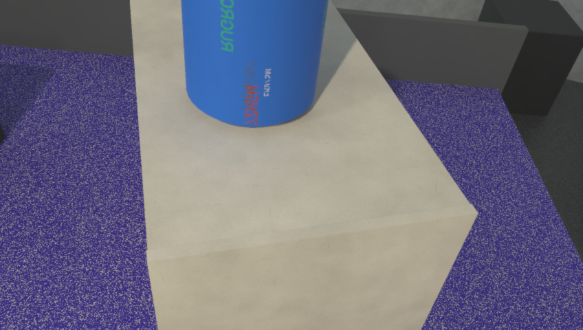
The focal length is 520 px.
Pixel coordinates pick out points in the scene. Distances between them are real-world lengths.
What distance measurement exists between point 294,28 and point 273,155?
2.62 inches

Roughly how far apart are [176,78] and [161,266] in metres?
0.14

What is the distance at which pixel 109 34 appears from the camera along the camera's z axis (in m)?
1.04

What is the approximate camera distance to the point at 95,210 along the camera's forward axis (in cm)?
76.2

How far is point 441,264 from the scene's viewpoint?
0.913 ft

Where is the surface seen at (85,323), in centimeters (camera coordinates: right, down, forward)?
(-25.1, 19.3, 62.9)

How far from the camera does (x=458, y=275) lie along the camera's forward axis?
73.3cm

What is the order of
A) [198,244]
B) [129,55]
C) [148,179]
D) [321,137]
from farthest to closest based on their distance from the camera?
[129,55] → [321,137] → [148,179] → [198,244]

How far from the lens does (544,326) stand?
2.243 feet

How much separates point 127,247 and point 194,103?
486 mm

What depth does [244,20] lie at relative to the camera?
23.8cm

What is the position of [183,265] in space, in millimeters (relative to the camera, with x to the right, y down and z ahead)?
(-47, 43, 223)

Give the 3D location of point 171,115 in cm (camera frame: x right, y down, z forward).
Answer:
(-6.7, -2.8, 29.0)

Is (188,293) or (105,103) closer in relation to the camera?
(188,293)

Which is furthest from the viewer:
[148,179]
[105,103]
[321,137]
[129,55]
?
[129,55]

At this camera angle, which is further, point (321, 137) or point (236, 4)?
point (321, 137)

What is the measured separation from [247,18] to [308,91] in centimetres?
6.3

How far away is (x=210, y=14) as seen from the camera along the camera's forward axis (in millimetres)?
242

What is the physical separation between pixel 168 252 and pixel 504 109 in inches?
38.59

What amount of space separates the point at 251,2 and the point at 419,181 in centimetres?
12.3

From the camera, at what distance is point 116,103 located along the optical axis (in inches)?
37.66

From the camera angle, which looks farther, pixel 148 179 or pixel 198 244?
pixel 148 179

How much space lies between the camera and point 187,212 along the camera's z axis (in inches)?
9.36
